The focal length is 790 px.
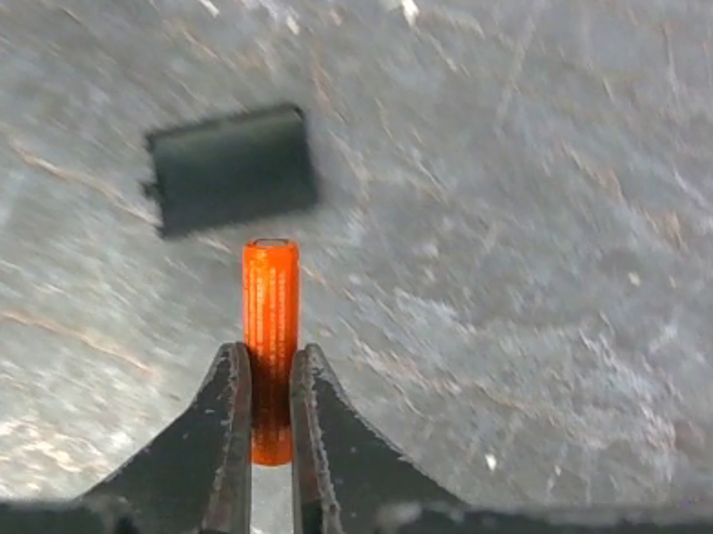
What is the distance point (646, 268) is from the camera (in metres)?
0.266

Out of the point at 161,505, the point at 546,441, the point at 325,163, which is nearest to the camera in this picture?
the point at 161,505

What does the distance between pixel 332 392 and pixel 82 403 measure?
0.170 metres

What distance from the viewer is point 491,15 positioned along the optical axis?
0.940 ft

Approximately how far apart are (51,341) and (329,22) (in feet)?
0.492

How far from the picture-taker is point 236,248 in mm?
268

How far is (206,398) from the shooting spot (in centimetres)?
11.1

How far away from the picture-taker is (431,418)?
25.6 centimetres

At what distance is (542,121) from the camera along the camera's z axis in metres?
0.278

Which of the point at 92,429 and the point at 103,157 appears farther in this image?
the point at 103,157

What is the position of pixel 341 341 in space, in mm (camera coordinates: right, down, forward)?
(-6, 25, 261)

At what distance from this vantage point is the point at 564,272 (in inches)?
10.48

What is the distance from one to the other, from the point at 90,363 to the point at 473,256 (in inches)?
5.27

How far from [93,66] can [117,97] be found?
1.6 cm

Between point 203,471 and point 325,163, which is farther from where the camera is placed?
point 325,163

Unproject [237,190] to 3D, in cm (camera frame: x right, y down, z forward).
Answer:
(-4.1, -2.6, 26.9)

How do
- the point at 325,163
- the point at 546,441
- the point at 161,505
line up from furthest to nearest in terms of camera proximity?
1. the point at 325,163
2. the point at 546,441
3. the point at 161,505

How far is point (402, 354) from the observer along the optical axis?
26.0 centimetres

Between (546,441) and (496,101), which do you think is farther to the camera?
(496,101)

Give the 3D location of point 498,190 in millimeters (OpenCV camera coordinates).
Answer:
(47, -26, 272)

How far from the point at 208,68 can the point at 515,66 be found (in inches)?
4.28

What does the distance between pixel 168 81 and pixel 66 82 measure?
3.9cm

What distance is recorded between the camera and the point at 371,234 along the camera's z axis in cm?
26.9
